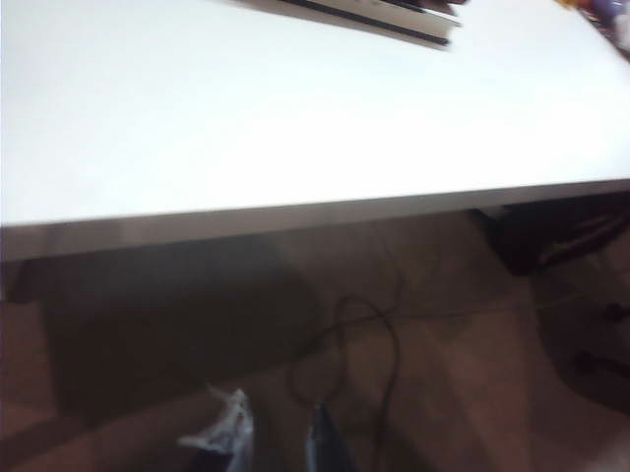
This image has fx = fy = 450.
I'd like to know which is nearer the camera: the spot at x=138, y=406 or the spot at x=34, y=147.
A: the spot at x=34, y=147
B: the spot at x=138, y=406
A: the spot at x=34, y=147
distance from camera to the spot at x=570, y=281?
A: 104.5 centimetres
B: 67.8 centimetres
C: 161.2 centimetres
C: 161.2 centimetres
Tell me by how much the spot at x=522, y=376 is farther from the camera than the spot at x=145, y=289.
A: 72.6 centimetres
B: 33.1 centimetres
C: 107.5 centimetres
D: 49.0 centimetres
B: 33.1 centimetres
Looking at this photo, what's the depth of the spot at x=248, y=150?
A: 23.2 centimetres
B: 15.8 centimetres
A: 23.2 centimetres
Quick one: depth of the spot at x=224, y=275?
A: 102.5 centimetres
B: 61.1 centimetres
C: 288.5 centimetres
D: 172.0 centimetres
A: 102.5 centimetres
